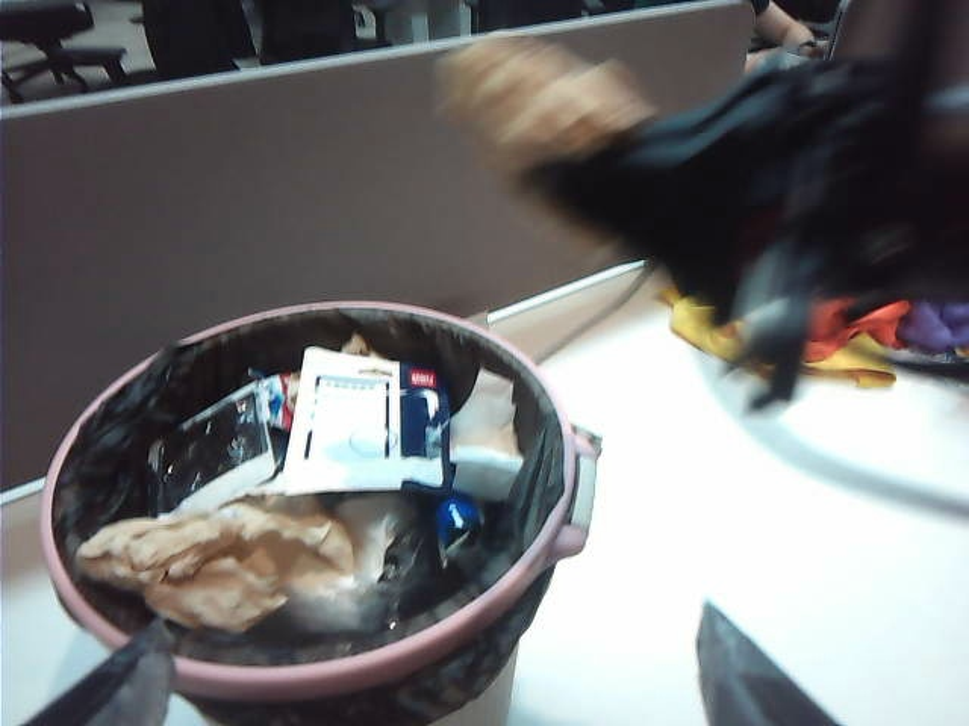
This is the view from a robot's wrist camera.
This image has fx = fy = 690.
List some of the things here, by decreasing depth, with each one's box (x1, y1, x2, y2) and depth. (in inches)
1. black office chair: [142, 0, 256, 79], 85.0 in
2. white and blue package: [260, 348, 453, 495], 14.6 in
3. blue ball: [436, 495, 481, 554], 13.2 in
4. black trash bag: [53, 307, 565, 711], 12.9 in
5. black plastic packet: [524, 0, 969, 407], 7.5 in
6. pink-rimmed trash bin: [41, 302, 598, 724], 3.3 in

